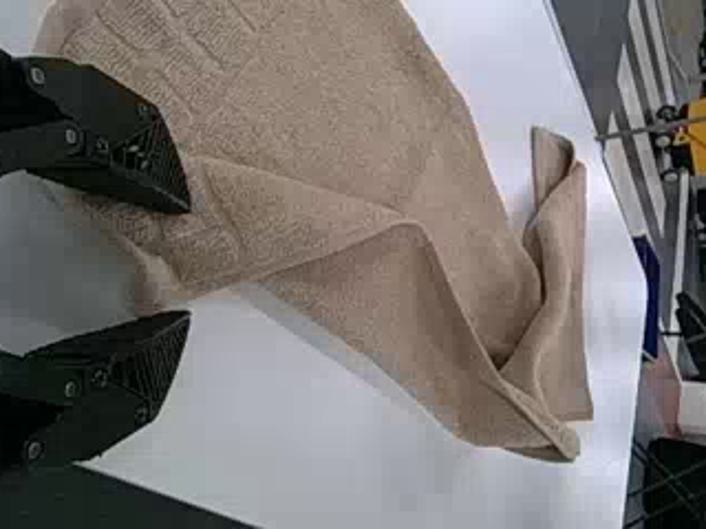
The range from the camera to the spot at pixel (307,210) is 23 cm.
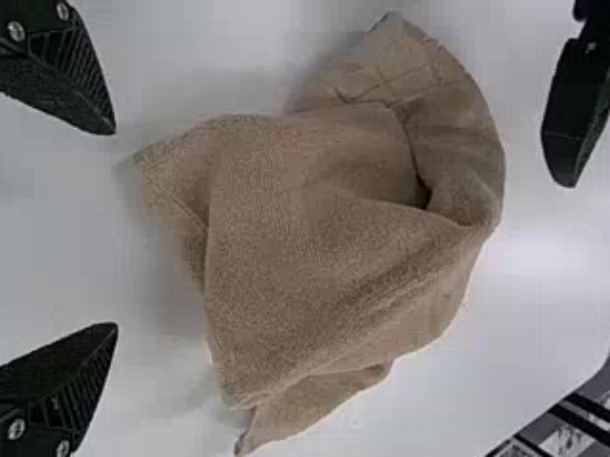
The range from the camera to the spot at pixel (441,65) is 30 cm.
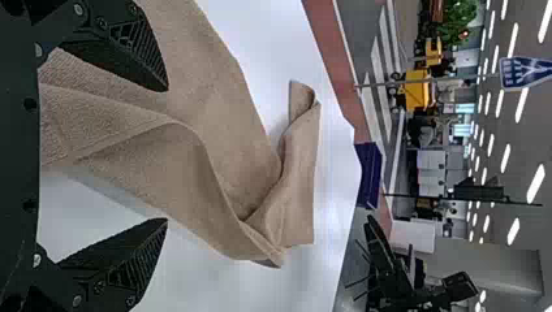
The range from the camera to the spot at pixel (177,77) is 31 cm.
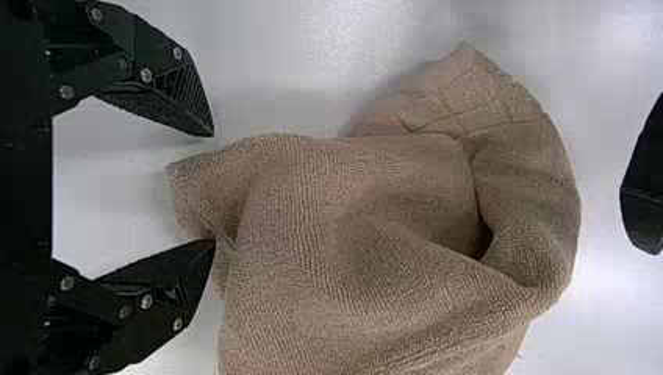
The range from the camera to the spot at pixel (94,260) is 19 cm.
